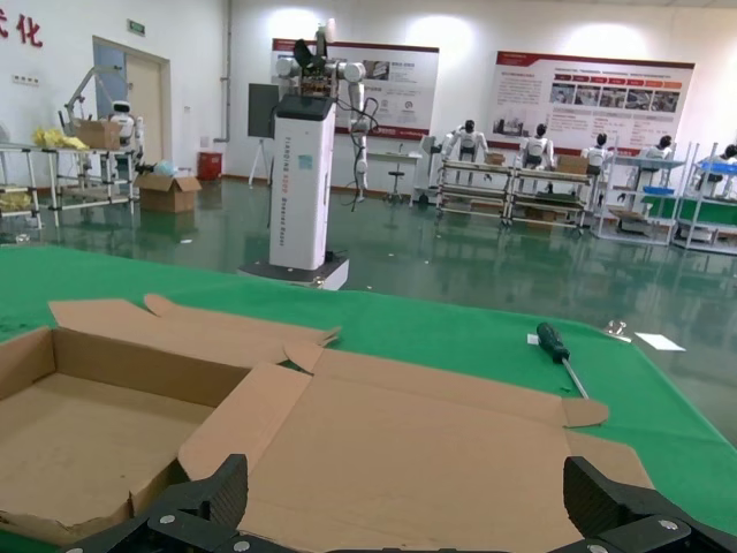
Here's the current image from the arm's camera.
Between point <227, 21> and point <127, 122>, the more distant from the lens is point <227, 21>.
Relative to the camera, point <235, 31> sits at a depth of 675 cm.
The depth of point <395, 46> is 638 cm.
As the crow flies, point <572, 144> to point <233, 174> is 515 cm.
Point <395, 46> lies at a distance from point <227, 21> of about 272 cm.
Point <572, 144> is at a depth of 626 cm.
The camera sees point <233, 174> at a depth of 729 cm.
In the real scene, point <235, 31> and point <410, 371> are separated by 766 cm, point to point.
